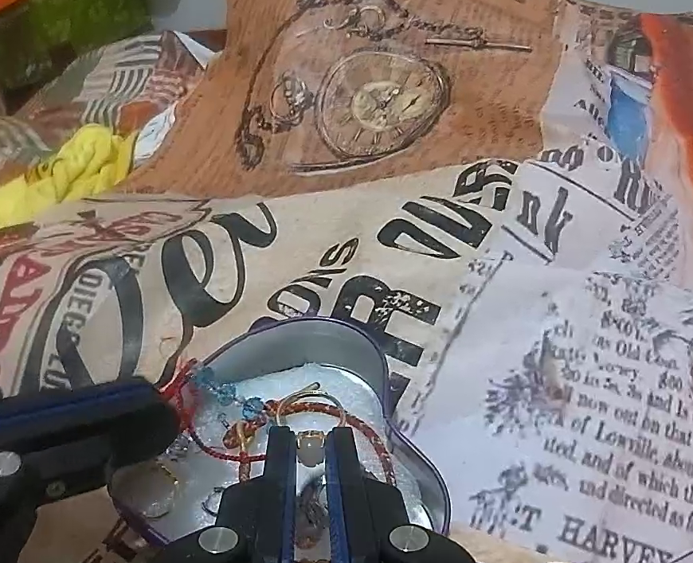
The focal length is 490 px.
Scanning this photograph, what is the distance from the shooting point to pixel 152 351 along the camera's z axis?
0.728ft

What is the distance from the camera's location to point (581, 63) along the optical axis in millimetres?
400

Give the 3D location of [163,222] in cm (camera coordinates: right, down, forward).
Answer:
(-14.0, -4.7, 36.1)

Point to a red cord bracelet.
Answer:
(239, 458)

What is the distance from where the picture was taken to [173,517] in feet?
0.414

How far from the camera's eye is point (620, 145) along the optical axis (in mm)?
359

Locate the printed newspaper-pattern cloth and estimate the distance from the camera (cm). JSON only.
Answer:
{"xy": [596, 314], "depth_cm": 19.1}

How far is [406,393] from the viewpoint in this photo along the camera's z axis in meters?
0.185

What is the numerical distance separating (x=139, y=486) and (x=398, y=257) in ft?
0.452

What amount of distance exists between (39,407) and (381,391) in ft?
0.341

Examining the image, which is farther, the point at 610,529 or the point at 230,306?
the point at 230,306

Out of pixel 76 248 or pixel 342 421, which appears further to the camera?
pixel 76 248

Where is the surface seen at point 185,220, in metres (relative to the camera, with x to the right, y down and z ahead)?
(-0.125, -0.050, 0.372)

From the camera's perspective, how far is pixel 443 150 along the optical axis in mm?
362

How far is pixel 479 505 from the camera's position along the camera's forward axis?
151 mm

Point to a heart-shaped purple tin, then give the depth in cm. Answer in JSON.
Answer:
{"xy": [381, 366], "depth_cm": 16.1}

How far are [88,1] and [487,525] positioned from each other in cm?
162.0

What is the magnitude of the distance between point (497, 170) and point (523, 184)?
0.018 m

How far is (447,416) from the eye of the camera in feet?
0.576

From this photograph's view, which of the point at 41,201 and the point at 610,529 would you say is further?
the point at 41,201
